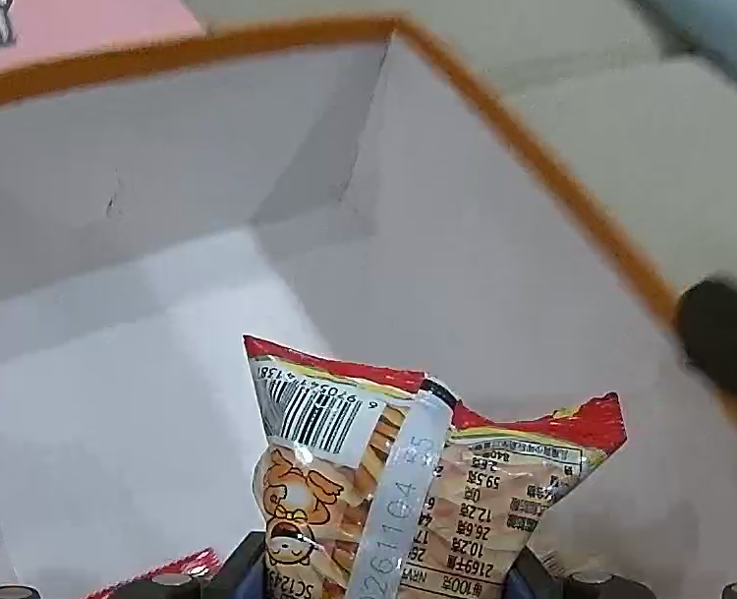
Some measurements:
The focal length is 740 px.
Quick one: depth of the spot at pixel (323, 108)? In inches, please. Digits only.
12
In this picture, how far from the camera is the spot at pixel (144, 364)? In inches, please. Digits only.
11
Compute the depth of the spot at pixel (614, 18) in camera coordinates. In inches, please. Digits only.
23
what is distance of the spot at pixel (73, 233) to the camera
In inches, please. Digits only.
11
